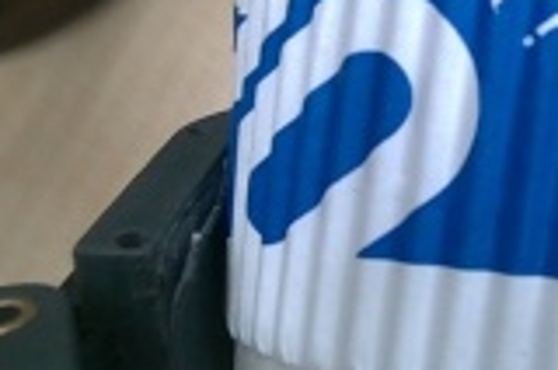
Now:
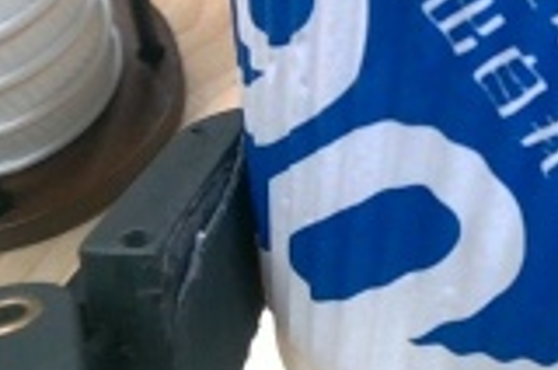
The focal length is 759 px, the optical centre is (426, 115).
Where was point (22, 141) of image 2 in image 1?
out of view
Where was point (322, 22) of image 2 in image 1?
moved
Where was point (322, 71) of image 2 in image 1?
moved
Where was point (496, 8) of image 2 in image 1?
moved
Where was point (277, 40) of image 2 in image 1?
moved
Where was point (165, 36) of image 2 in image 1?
out of view
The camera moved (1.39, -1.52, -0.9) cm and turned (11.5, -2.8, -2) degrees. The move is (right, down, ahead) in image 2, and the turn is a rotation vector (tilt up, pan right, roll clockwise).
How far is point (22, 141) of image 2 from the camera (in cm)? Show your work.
Same point in image 1: out of view, so can't triangulate
Depth by eye ≈ 19.9 cm
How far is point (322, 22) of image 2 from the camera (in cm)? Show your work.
Same point in image 1: it moved, so can't triangulate
Depth by eye ≈ 6.0 cm
